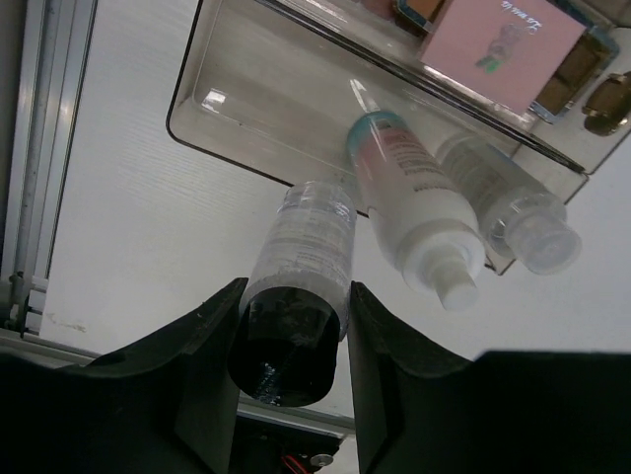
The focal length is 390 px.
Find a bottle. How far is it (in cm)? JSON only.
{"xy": [424, 221], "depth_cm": 15.2}
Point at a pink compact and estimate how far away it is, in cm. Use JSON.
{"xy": [503, 48], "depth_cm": 20.1}
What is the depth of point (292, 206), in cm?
15.1
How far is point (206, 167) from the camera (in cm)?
27.1
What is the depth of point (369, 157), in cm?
21.4
